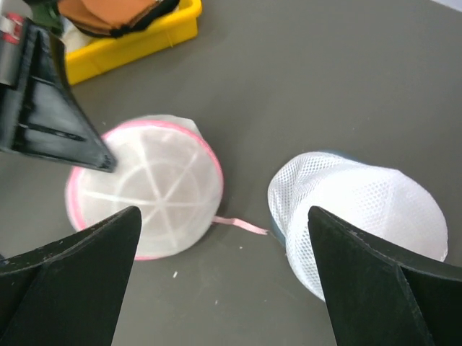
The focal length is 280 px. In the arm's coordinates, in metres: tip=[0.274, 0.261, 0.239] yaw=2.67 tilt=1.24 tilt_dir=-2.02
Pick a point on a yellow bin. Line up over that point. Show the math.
Yellow bin: at (105, 54)
Spot straight below the gripper: (236, 254)
Error right in the image ≈ -0.193 m
Error up in the image ≈ 0.284 m
Image right, in the arm's axes = (cos(yaw), sin(yaw)) = (cos(2.67), sin(2.67)) = (-0.891, 0.454)
Image up, in the arm's axes = (-sin(yaw), cos(yaw)) = (-0.454, -0.891)
Move = error right × image right + error up × image up = -0.193 × (-0.891, 0.454) + 0.284 × (-0.454, -0.891) = (0.043, -0.341) m
Goal = tip + move = (0.274, 0.261) + (0.043, -0.341) = (0.317, -0.080) m
Length of the move = √(0.043² + (-0.341)²) = 0.344 m
Lined up before the move (within 0.02 m)? 0.344 ≥ 0.02, so no
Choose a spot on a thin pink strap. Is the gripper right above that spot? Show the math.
Thin pink strap: at (241, 223)
Spot straight below the gripper: (236, 254)
Error right in the image ≈ 0.006 m
Error up in the image ≈ 0.038 m
Image right, in the arm's axes = (cos(yaw), sin(yaw)) = (cos(2.67), sin(2.67)) = (-0.891, 0.454)
Image up, in the arm's axes = (-sin(yaw), cos(yaw)) = (-0.454, -0.891)
Move = error right × image right + error up × image up = 0.006 × (-0.891, 0.454) + 0.038 × (-0.454, -0.891) = (-0.023, -0.031) m
Goal = tip + move = (0.274, 0.261) + (-0.023, -0.031) = (0.251, 0.230) m
Length of the move = √((-0.023)² + (-0.031)²) = 0.039 m
Lined up (within 0.02 m)? 0.039 ≥ 0.02, so no
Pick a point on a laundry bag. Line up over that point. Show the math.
Laundry bag: at (379, 200)
Spot straight below the gripper: (236, 254)
Error right in the image ≈ 0.138 m
Error up in the image ≈ 0.038 m
Image right, in the arm's axes = (cos(yaw), sin(yaw)) = (cos(2.67), sin(2.67)) = (-0.891, 0.454)
Image up, in the arm's axes = (-sin(yaw), cos(yaw)) = (-0.454, -0.891)
Move = error right × image right + error up × image up = 0.138 × (-0.891, 0.454) + 0.038 × (-0.454, -0.891) = (-0.140, 0.029) m
Goal = tip + move = (0.274, 0.261) + (-0.140, 0.029) = (0.134, 0.290) m
Length of the move = √((-0.140)² + 0.029²) = 0.143 m
Lined up before the move (within 0.02 m)? 0.143 ≥ 0.02, so no
